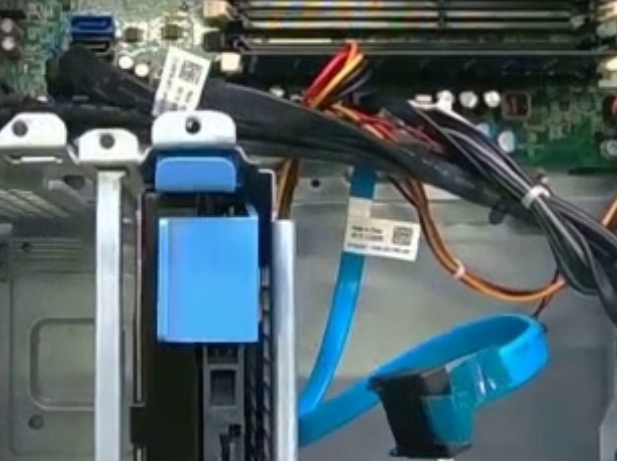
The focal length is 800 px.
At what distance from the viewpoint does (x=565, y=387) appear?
33.6 centimetres

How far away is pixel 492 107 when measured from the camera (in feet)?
1.05

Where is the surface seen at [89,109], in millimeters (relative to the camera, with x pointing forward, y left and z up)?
(246, 69, 38)

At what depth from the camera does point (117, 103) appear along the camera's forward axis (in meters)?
0.25

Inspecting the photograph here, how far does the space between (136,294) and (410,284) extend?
0.590ft

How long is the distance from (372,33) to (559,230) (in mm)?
109

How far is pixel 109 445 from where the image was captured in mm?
162

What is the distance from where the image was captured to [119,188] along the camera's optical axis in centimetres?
16.6

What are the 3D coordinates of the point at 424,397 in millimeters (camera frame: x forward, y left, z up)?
(195, -27, -40)

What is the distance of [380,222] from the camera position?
0.891ft

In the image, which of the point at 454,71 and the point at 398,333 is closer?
the point at 454,71

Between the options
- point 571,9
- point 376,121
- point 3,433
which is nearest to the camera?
point 376,121

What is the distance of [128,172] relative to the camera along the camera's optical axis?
168 mm

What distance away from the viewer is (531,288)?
332 mm

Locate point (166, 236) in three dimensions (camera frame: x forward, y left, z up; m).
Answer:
(0.164, 0.029, -0.001)

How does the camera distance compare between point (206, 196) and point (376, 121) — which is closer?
point (206, 196)

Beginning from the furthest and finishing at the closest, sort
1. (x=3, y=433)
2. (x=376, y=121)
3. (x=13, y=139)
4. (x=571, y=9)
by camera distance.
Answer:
(x=571, y=9)
(x=3, y=433)
(x=376, y=121)
(x=13, y=139)

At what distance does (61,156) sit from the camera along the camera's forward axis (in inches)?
6.59

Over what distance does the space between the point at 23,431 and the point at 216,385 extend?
16.9 centimetres

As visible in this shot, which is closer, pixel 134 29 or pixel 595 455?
pixel 134 29

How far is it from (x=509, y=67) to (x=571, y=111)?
3.7 centimetres

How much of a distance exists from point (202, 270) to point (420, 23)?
18.3cm

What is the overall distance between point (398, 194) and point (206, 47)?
3.54 inches
